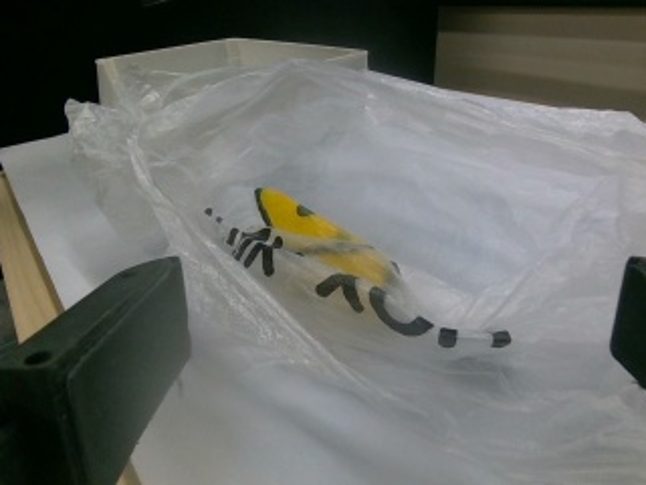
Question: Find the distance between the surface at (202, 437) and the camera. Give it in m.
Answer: Close to 0.171 meters.

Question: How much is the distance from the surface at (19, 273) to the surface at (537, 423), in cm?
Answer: Straight line: 32.9 centimeters.

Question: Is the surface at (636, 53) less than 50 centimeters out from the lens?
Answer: No

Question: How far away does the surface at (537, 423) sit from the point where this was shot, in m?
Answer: Roughly 0.156 meters from the viewpoint.

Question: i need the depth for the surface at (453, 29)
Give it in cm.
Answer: About 164.1 centimeters from the camera.

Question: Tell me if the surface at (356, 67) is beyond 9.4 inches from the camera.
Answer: Yes

